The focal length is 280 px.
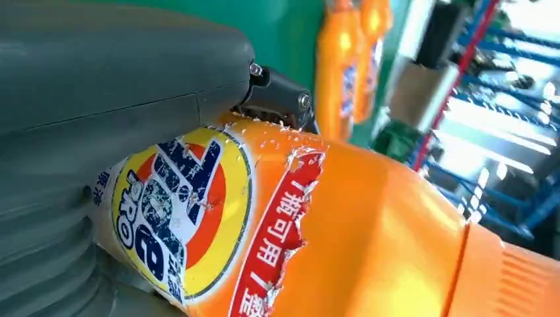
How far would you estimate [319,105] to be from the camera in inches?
21.35

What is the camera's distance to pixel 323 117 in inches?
21.66

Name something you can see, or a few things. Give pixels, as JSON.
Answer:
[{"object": "labelled bottle", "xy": [331, 232]}]
